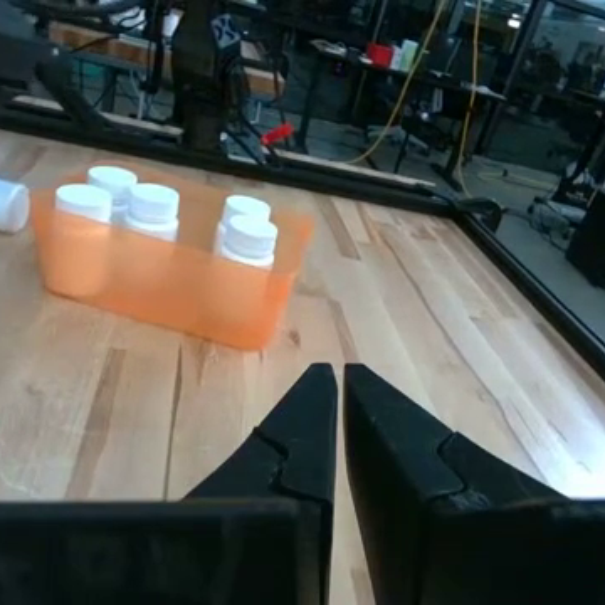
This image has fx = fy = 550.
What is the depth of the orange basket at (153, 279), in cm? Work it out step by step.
Real size ≈ 17.5 cm
Edges: (32, 210), (291, 287)
Size in pixels = √((291 − 32)² + (287 − 210)²) = 270 px
Depth = focal length × real size ÷ size in pixels = 550 × 17.5 ÷ 270 = 35.6 cm
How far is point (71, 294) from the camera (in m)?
0.38
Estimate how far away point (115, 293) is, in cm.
37.3
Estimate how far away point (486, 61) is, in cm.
406.8
